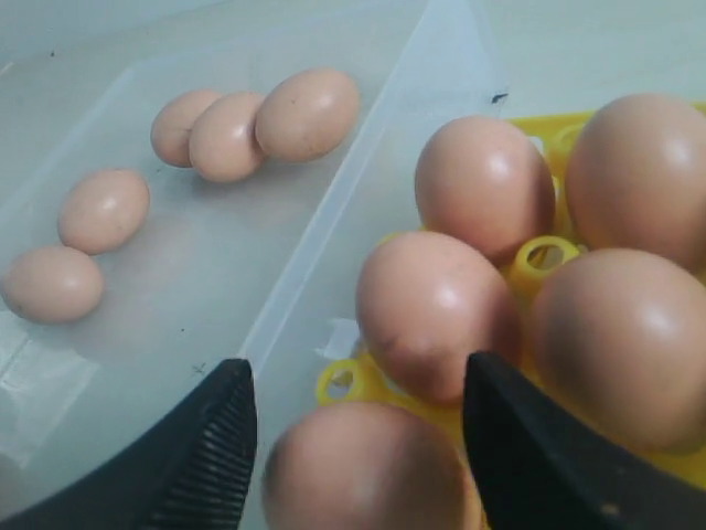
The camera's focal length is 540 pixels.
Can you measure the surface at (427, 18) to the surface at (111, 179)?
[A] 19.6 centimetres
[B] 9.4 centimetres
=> [A] 19.6 centimetres
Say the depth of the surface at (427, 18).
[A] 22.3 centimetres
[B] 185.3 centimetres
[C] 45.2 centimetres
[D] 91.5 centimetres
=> [A] 22.3 centimetres
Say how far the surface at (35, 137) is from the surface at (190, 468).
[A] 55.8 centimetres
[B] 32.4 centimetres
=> [A] 55.8 centimetres
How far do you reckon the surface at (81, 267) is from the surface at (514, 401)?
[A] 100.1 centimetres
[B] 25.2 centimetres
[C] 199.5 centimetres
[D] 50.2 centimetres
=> [B] 25.2 centimetres
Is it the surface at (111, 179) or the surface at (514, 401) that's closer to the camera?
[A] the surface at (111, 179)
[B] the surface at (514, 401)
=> [B] the surface at (514, 401)
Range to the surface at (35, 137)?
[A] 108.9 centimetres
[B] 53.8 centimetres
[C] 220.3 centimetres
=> [B] 53.8 centimetres
